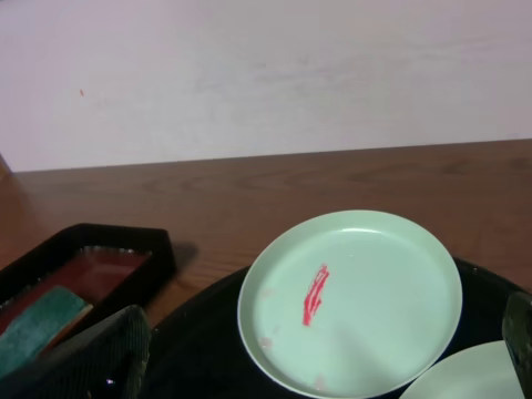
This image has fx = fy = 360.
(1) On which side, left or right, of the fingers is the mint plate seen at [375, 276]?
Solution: right
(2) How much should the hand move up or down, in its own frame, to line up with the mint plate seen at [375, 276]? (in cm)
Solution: down by 12.5
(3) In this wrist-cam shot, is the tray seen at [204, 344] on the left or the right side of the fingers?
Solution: left
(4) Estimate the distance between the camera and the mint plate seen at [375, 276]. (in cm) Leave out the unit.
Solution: 32.0
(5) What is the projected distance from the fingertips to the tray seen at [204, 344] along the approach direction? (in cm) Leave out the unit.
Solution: 15.4
